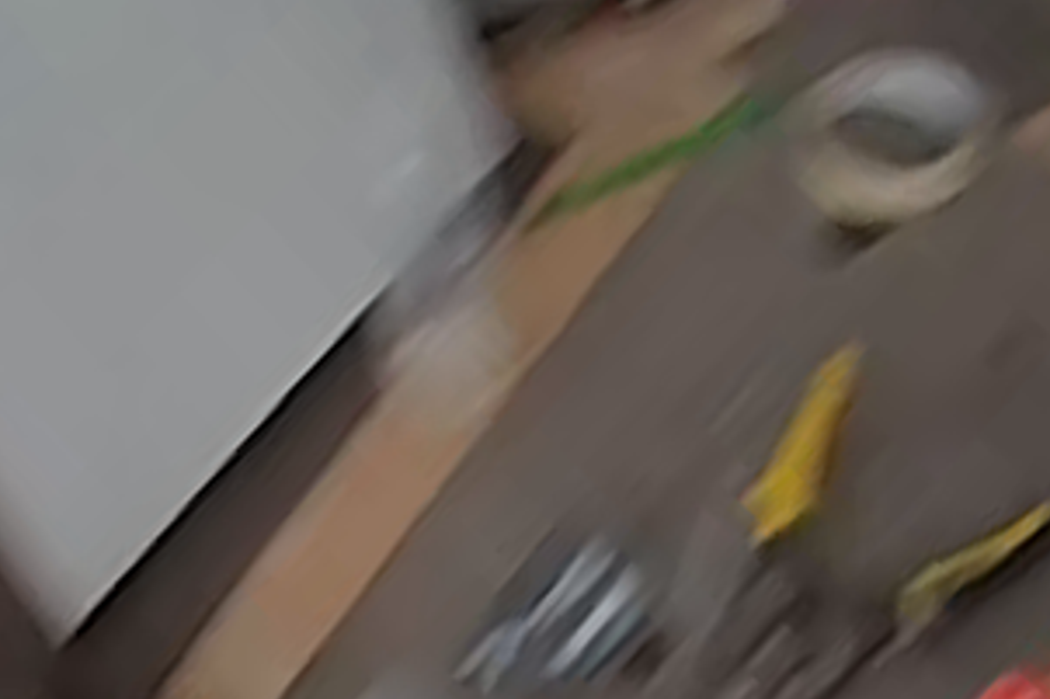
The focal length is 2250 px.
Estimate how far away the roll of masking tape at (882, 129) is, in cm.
121.4
